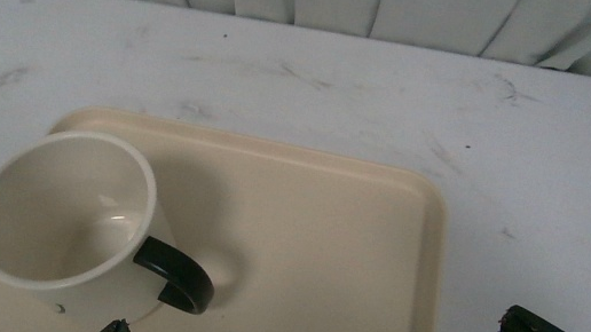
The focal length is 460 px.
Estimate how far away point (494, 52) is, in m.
0.398
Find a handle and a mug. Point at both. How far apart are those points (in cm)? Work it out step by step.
Handle: pixel (187, 290), depth ~ 23.2 cm
Mug: pixel (70, 229), depth ~ 31.1 cm
Difference across the image ~ 9.7 cm
Depth difference = 31.1 - 23.2 = 7.9 cm
Straight-line distance = sqrt(difference across the image**2 + depth difference**2) = sqrt(9.7**2 + 7.9**2) = 12.5 cm
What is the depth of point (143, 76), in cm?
40.7
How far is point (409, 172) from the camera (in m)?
0.333
